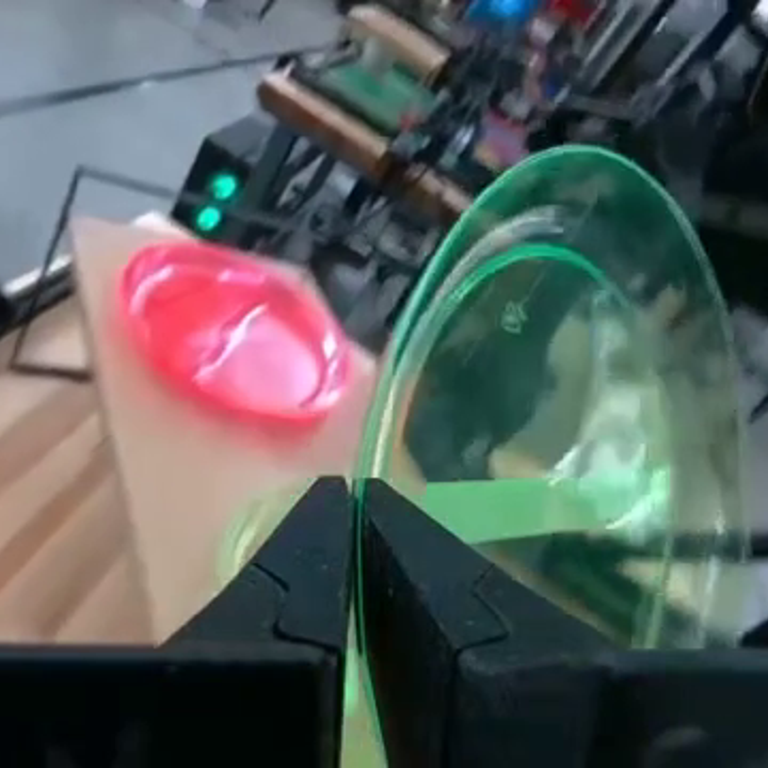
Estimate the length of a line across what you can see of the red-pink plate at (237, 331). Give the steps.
Physical span ≈ 15.6 cm
Edges: (116, 304), (352, 371)
Apparent span = √((352 - 116)² + (371 - 304)²) = 245 px
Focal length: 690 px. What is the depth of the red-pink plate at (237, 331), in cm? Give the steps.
Depth = focal length × physical span / apparent span = 690 × 15.6 / 245 = 43.9 cm
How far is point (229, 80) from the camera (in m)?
4.302
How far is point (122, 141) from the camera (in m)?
2.999
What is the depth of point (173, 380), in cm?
38.5
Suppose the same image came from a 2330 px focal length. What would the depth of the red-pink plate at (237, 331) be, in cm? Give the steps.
Depth = focal length × physical span / apparent span = 2330 × 15.6 / 245 = 148.4 cm
